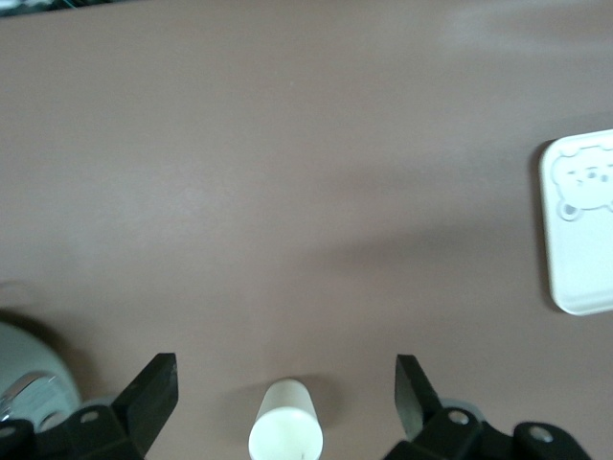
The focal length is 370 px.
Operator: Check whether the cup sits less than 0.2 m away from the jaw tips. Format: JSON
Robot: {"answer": false}
